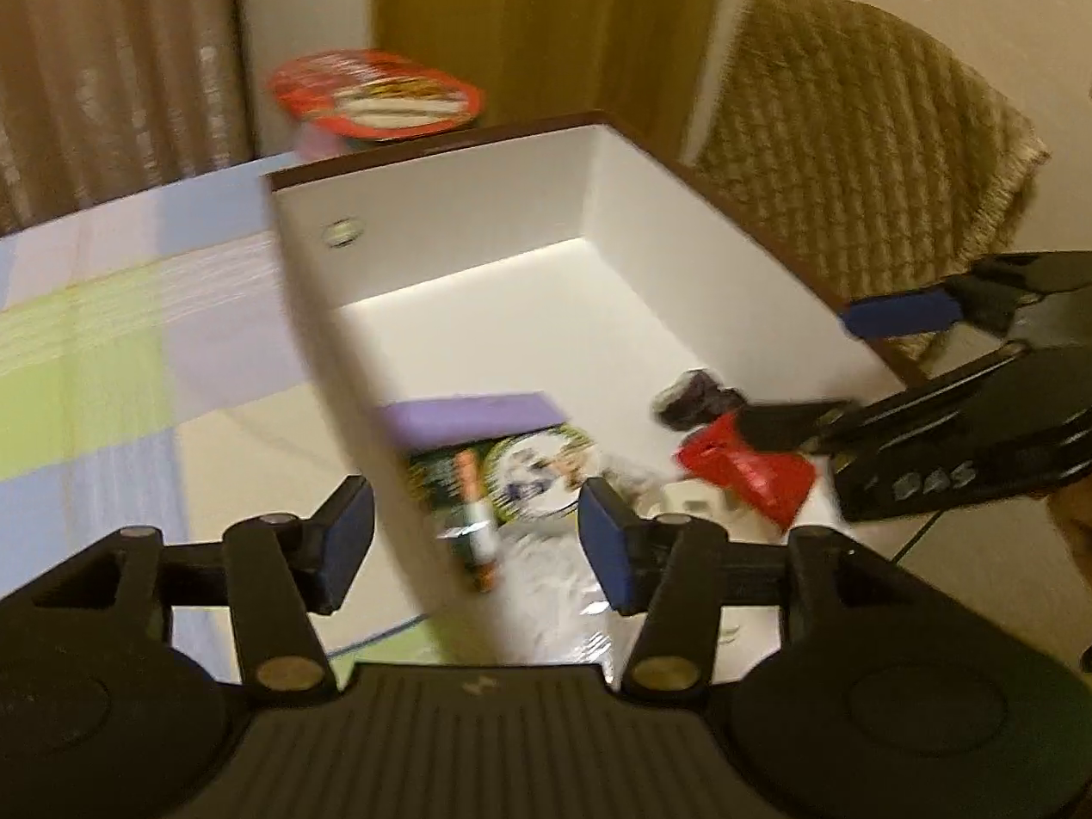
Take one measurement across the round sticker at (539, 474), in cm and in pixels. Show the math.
Physical size ≈ 6.2 cm
Edge pixels: (487, 487), (600, 460)
Apparent size = √((600 - 487)² + (487 - 460)²) = 116 px
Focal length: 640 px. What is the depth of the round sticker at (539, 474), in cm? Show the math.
Depth = focal length · physical size / apparent size = 640 · 6.2 / 116 = 34.2 cm
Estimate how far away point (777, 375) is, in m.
0.358
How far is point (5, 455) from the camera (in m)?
0.329
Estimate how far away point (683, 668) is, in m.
0.061
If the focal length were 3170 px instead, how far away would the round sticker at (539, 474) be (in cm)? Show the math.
Depth = focal length · physical size / apparent size = 3170 · 6.2 / 116 = 169.4 cm
